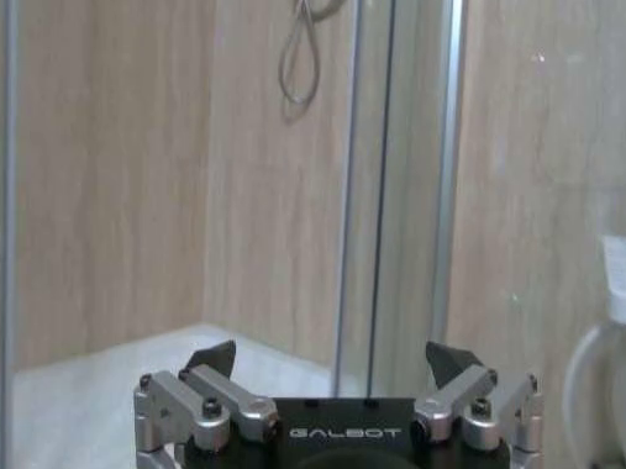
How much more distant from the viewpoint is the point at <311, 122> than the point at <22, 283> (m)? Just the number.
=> 0.258
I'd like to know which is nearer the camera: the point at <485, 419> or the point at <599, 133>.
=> point at <485, 419>
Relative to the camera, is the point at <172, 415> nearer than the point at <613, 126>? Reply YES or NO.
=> YES
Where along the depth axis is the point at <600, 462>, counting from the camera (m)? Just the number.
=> 0.828
